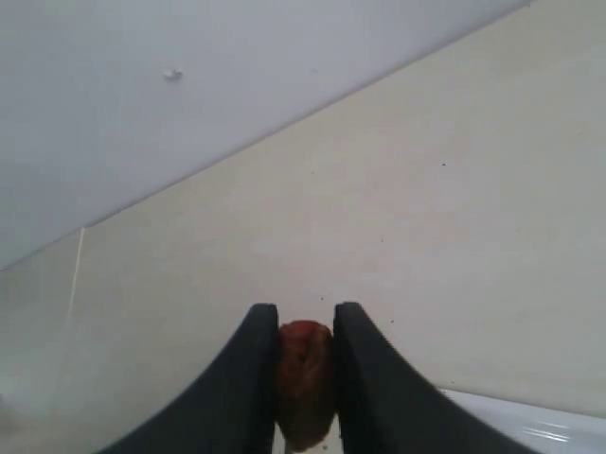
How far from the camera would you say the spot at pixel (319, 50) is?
36.9 cm

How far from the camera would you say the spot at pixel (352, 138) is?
40.5 cm

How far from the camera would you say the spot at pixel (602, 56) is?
27.2 cm

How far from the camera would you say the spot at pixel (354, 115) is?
40.9 cm

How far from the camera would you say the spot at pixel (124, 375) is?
59.3 cm

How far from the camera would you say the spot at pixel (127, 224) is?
69.6 cm

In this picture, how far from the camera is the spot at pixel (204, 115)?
46.4 cm

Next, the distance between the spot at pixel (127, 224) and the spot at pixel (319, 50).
45.1 cm

